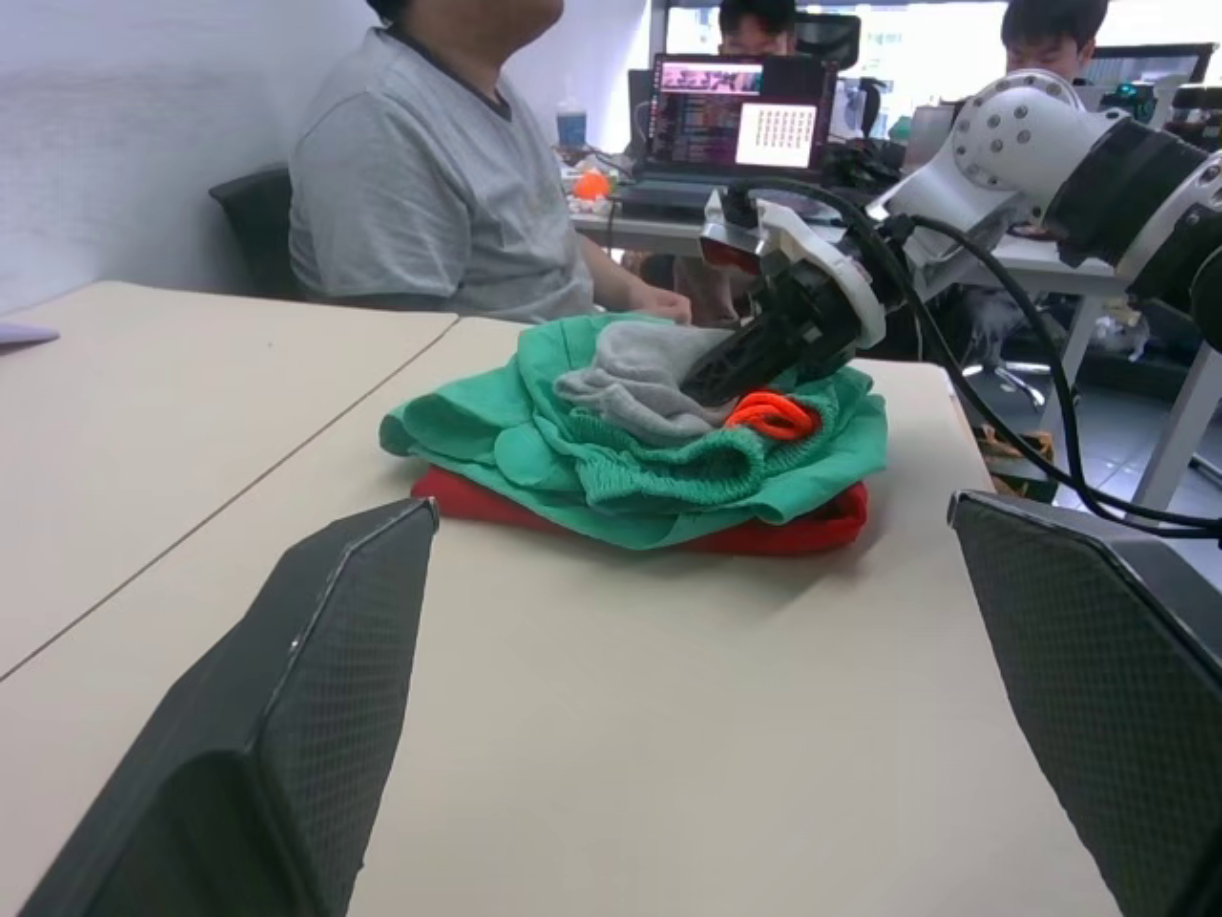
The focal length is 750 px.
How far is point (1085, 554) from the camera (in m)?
0.07
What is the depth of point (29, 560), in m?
0.33
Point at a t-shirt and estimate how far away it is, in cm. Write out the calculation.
Location: (430, 205)
Endpoints: (293, 158), (561, 186)
Size in pixels = sqrt((561 - 293)^2 + (186 - 158)^2) = 269 px
Actual size: about 29.9 cm
Depth = focal length * actual size / size in pixels = 750 * 29.9 / 269 = 83.4 cm
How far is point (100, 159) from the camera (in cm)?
70.0
